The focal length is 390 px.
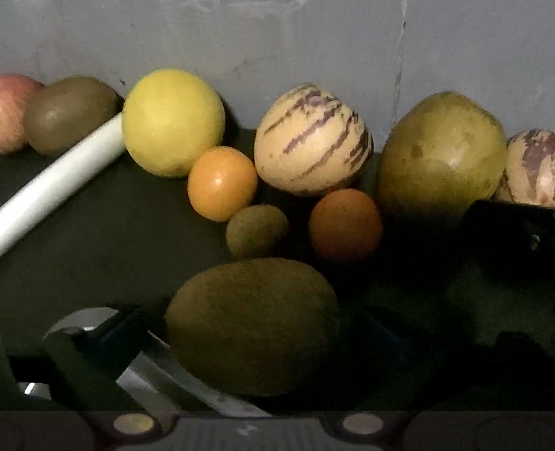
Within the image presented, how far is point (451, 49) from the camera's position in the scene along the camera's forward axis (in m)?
0.14

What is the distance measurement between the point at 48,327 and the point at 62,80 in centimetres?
15.1

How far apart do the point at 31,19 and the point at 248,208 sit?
0.19 m

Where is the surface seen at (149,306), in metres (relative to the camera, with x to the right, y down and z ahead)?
(-0.062, 0.040, 0.181)

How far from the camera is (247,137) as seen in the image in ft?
0.74

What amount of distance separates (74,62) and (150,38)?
2.99 inches

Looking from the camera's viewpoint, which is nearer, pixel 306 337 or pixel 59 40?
pixel 306 337

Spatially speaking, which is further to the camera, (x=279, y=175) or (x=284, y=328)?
(x=279, y=175)

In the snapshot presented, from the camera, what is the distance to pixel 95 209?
8.42 inches

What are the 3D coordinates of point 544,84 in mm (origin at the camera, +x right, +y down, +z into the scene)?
(117, -59, 132)

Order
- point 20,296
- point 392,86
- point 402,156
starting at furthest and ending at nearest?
point 20,296
point 392,86
point 402,156

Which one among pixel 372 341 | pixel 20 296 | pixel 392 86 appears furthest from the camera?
pixel 20 296

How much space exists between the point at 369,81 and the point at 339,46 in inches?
0.90

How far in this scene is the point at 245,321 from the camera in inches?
4.99

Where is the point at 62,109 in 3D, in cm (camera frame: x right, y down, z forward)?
(-12.9, -7.0, 20.4)

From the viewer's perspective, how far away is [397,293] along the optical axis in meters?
0.17

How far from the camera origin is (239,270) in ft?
0.46

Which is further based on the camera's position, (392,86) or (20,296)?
(20,296)

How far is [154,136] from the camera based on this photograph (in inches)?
6.99

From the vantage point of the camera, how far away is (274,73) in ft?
0.61

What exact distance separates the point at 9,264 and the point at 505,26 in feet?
0.95

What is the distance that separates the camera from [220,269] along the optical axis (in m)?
0.14

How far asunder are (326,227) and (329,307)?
1.44 inches
